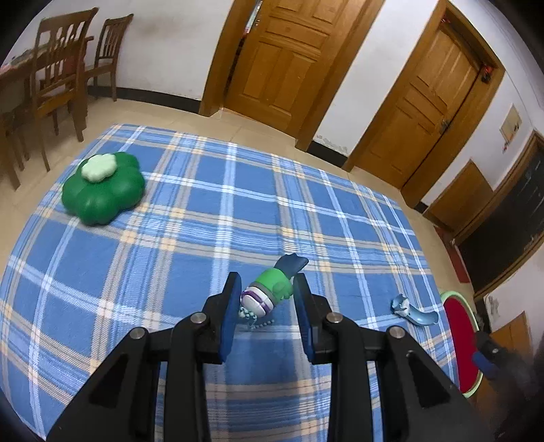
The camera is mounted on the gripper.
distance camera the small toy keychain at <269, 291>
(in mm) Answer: 115 mm
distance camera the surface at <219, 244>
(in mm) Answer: 181 mm
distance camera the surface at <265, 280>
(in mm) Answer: 120 mm
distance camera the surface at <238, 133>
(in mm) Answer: 1529 mm
